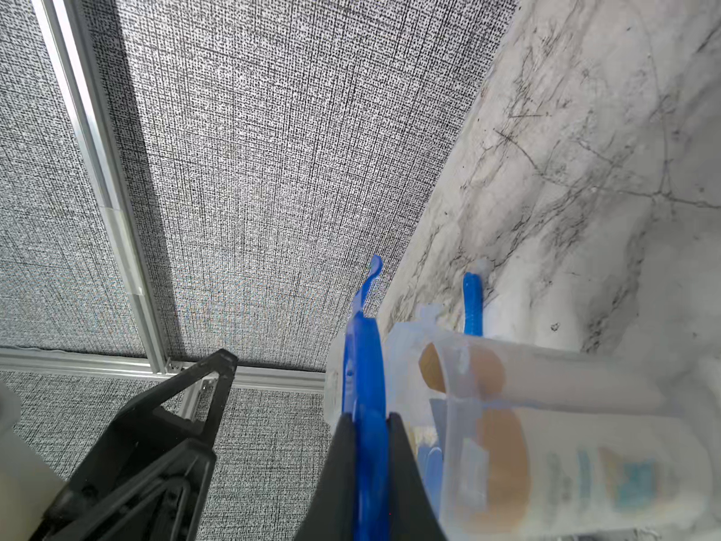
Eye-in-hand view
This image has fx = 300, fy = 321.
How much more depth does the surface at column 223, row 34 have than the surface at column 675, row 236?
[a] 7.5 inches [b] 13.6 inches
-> [a] 7.5 inches
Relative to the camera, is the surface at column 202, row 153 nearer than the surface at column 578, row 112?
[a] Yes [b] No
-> [b] No
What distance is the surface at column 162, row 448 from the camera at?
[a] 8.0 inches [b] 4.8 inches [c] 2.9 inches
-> [a] 8.0 inches
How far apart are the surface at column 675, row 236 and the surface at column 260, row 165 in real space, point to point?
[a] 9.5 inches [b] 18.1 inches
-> [b] 18.1 inches
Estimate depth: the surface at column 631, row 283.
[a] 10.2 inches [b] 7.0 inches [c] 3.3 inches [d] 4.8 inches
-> [b] 7.0 inches
